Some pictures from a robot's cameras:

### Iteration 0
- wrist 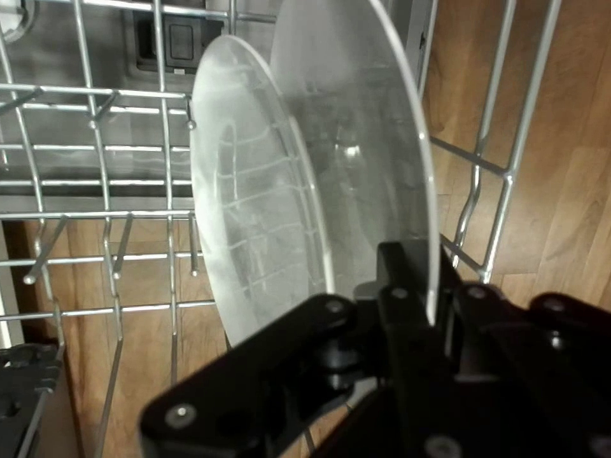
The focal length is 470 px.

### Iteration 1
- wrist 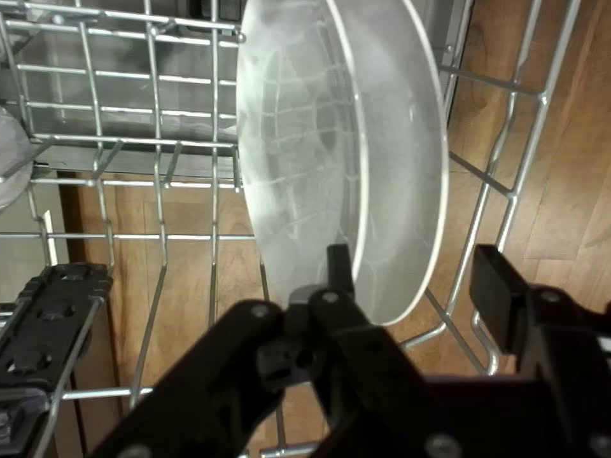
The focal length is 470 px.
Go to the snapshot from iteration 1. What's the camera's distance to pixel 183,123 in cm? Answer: Around 74.2 cm
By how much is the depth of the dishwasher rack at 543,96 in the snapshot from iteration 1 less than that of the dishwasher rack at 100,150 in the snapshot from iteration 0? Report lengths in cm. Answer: 8.6 cm
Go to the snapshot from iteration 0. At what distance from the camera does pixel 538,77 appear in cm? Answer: Around 19.9 cm
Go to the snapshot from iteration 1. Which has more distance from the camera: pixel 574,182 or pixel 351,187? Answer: Pixel 574,182
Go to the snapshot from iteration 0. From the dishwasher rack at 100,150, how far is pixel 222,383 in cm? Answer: Around 25.9 cm
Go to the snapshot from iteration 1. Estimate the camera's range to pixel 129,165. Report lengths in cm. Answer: Around 75.6 cm
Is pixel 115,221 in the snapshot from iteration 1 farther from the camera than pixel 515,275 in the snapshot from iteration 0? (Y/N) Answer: N
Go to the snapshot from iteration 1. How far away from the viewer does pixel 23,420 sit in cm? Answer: Around 25.4 cm
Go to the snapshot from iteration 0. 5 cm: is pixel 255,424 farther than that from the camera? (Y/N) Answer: Y
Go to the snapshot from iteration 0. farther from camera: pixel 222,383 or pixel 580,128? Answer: Pixel 580,128
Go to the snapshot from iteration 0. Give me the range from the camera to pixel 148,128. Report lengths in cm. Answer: Around 70.9 cm
